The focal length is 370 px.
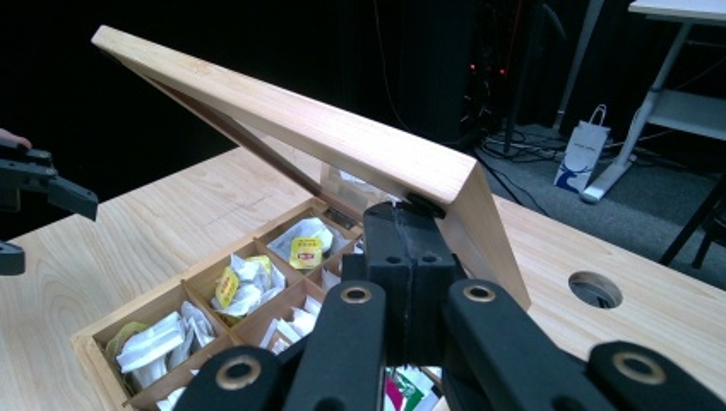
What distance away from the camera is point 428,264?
2.94 inches

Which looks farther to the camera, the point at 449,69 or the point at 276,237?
the point at 449,69

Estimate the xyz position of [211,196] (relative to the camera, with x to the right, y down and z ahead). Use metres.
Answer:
(-0.211, -0.013, 0.519)

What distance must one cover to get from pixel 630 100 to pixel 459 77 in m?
0.870

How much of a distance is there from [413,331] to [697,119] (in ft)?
6.649

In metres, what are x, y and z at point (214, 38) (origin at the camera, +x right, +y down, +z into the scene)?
(-0.398, -0.450, 0.999)

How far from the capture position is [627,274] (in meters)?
0.400

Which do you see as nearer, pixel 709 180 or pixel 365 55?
pixel 365 55

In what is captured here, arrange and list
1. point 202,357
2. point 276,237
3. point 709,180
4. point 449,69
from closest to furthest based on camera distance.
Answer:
1. point 202,357
2. point 276,237
3. point 449,69
4. point 709,180

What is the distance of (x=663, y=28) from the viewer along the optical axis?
60.64 inches

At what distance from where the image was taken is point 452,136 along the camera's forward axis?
67.75 inches

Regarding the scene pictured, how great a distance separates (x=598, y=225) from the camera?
1473 mm

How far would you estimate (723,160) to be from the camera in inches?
68.62

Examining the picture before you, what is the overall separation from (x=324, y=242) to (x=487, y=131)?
71.85 inches

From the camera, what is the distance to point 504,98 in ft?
6.675

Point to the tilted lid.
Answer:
(343,146)

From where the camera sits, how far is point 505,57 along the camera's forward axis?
6.246ft

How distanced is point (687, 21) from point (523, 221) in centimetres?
125.2
